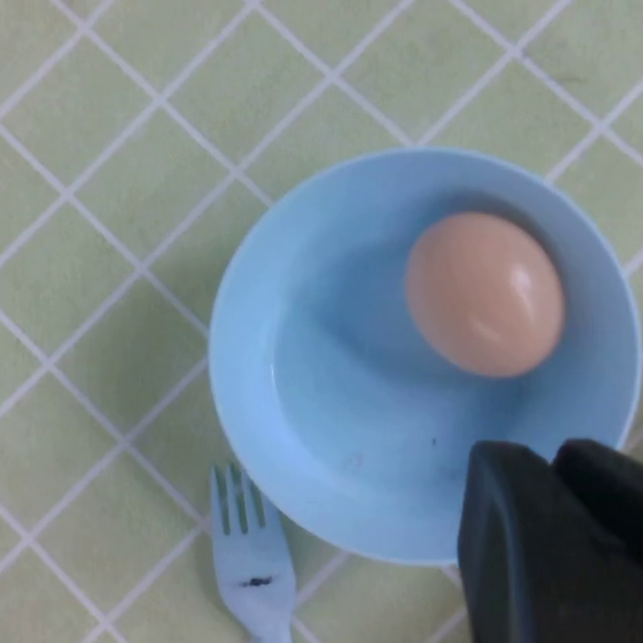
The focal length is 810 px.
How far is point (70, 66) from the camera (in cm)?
31.3
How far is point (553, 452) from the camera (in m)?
0.255
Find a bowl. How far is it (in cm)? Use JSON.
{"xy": [324, 390], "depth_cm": 28.5}
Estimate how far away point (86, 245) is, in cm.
30.5
